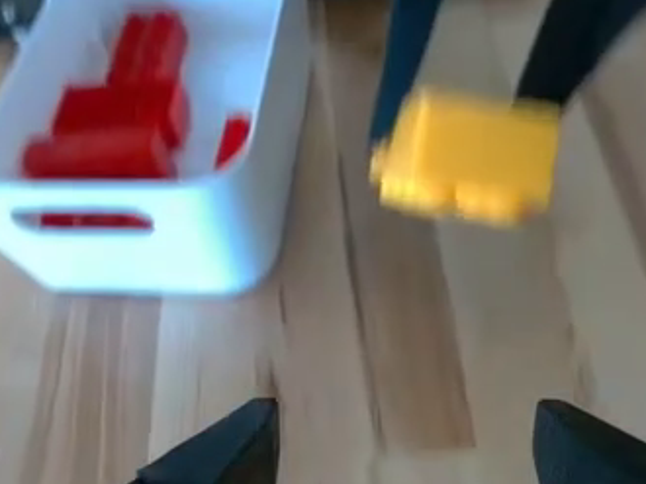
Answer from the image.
- Would rotating the camera to the right push the red block at x=108, y=151 further from the centre of view?
- yes
- Where would you grab the red block at x=108, y=151, its right or left side, to pull it out toward the nearest side edge of the image?
- left
- Does the left half of the photo contain more or less of the yellow-orange block at x=464, y=157 than the right half?
- less
